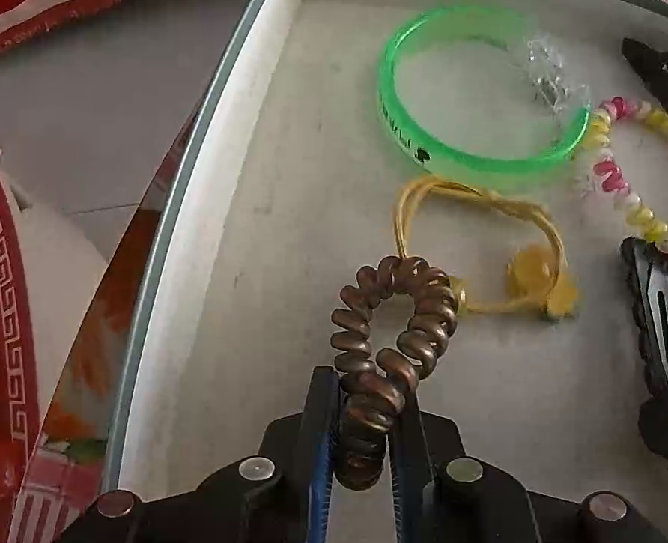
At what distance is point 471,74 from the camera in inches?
6.09

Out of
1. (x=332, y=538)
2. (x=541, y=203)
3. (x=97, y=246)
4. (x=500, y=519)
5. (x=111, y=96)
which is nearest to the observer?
(x=500, y=519)

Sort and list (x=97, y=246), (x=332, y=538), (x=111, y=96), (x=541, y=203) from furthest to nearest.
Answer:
(x=111, y=96)
(x=97, y=246)
(x=541, y=203)
(x=332, y=538)

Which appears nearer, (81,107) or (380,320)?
(380,320)

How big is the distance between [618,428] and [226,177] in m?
0.148

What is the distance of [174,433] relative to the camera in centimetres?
13.0

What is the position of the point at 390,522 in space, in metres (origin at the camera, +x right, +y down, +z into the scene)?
(0.015, 0.072, 0.119)

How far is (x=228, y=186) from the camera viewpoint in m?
0.146

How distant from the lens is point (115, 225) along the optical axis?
77.2 centimetres

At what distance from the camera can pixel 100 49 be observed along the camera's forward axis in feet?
2.878

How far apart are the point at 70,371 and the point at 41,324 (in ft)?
1.097

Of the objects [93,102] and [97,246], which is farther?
[93,102]

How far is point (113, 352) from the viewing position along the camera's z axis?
0.409 feet

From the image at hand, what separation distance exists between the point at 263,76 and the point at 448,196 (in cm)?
8.0

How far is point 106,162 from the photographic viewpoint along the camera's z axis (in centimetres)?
80.5

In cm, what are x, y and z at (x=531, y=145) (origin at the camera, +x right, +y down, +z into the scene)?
(6.8, -4.4, 14.5)

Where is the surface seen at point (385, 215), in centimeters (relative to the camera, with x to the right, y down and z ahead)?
(1.6, -1.8, 14.4)

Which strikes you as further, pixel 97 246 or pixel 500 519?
pixel 97 246

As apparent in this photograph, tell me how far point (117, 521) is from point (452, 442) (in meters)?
0.066

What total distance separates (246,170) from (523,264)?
0.314 ft

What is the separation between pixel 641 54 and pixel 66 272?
0.556 metres

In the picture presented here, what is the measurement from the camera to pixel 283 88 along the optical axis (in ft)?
0.534

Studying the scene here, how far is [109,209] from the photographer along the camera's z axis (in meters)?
0.780
